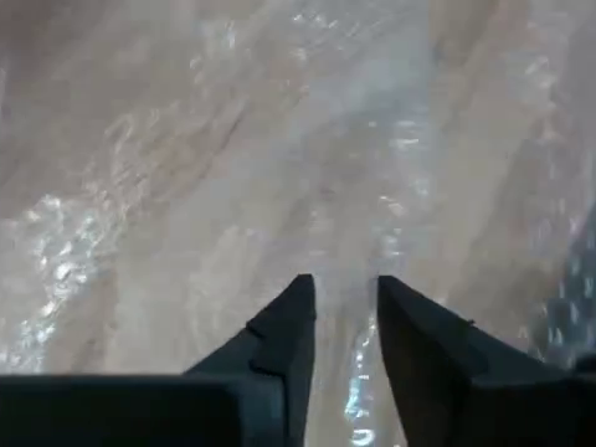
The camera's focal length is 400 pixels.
The estimated depth of the spot at [565, 327] from the camera is 19.9 cm.
In this image, the depth of the spot at [103, 71] is roughly 20.3 cm.
The distance of the spot at [103, 71] from the spot at [455, 102] is about 18.3 cm.
The straight-line distance between the spot at [445, 170] and the spot at [435, 199] is 1.7 cm.
The camera depth at the spot at [445, 170] is 20.9 cm.
The spot at [25, 179] lies at roughly 19.0 cm from the camera.
Measured from the camera, the spot at [589, 311] is 20.1 cm away.
From where the picture was taken, the spot at [455, 102] is about 21.7 cm away.
